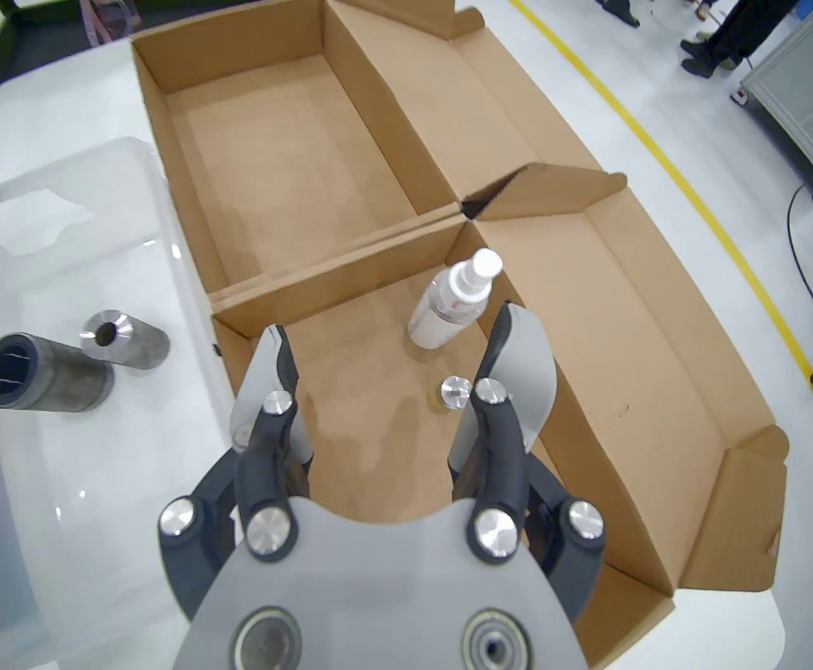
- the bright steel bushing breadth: 3.8 centimetres.
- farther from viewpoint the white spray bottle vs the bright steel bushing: The bright steel bushing.
